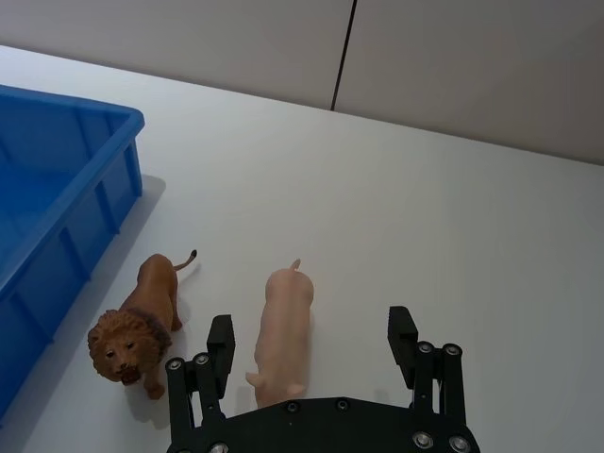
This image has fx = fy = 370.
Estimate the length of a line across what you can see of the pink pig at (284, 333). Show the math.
True size ≈ 2.7 cm
Edge pixels: (259, 331), (308, 335)
Apparent size = √((308 - 259)² + (335 - 331)²) = 49 px
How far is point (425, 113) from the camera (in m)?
0.490
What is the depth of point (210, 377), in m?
0.141
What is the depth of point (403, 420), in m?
0.106
